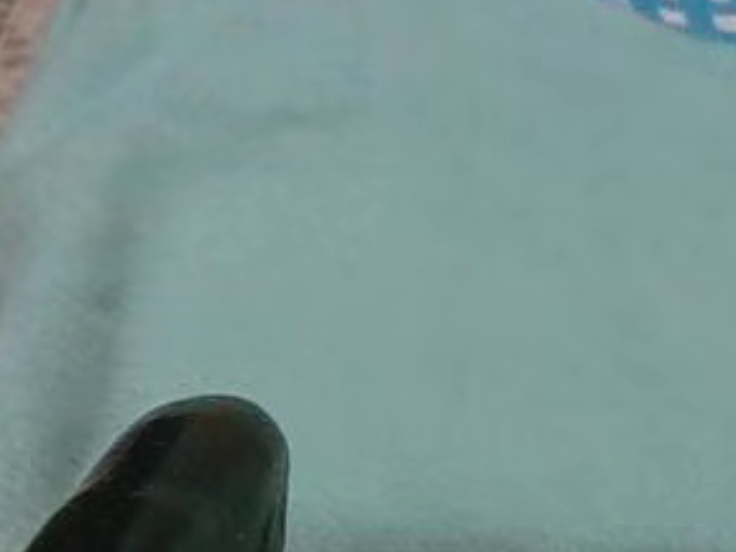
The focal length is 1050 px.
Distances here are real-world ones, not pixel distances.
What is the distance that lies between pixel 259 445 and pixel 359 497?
5.59 inches

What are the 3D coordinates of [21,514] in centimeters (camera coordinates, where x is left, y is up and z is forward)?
(7.2, -5.1, 23.0)

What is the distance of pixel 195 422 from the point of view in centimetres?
9.5

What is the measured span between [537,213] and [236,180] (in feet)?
0.272

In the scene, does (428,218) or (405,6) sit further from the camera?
(405,6)

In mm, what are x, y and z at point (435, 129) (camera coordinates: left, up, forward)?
(-21, 43, 313)

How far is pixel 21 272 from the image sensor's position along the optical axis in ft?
0.884

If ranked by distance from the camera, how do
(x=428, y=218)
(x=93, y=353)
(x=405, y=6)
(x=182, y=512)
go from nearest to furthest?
(x=182, y=512) < (x=93, y=353) < (x=428, y=218) < (x=405, y=6)

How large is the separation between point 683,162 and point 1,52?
203mm

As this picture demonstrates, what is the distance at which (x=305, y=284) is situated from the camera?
27.1 cm

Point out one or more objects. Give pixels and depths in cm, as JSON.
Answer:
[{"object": "blanket", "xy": [568, 300], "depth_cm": 27.5}]

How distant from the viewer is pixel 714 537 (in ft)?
0.760

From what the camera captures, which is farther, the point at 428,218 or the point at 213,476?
the point at 428,218

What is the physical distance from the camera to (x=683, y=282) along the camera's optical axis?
283mm

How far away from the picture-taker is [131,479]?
0.273ft

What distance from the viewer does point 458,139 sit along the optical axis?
0.311 metres

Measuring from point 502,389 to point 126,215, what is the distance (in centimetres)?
10.6

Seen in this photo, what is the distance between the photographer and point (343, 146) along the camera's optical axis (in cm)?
30.4
